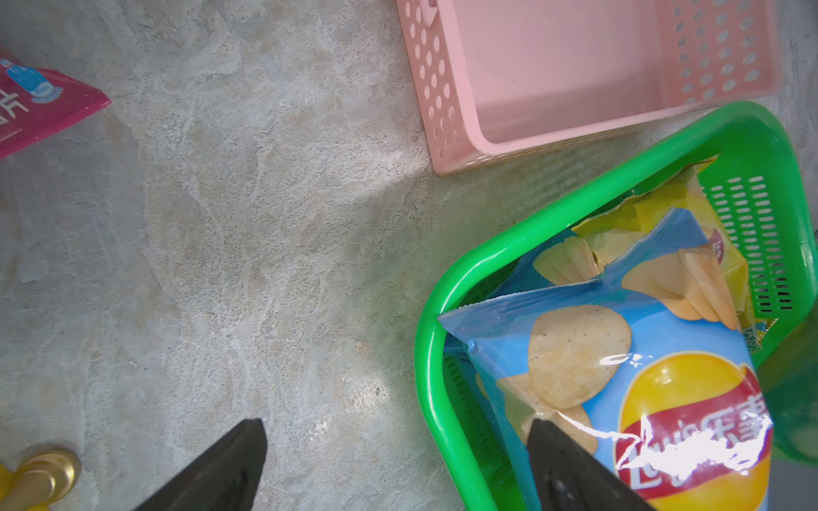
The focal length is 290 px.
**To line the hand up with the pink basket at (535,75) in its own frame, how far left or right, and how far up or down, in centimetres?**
right: 13.1 centimetres; up: 11.6 centimetres

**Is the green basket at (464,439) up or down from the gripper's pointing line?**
down

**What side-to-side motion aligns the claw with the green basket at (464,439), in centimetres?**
right: 3.8 centimetres

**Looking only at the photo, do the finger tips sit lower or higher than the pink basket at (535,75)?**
lower

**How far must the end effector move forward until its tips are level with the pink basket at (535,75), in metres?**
0.260 metres

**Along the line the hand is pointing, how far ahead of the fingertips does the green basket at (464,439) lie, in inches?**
1.7 inches

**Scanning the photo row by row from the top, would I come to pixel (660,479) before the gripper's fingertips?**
no

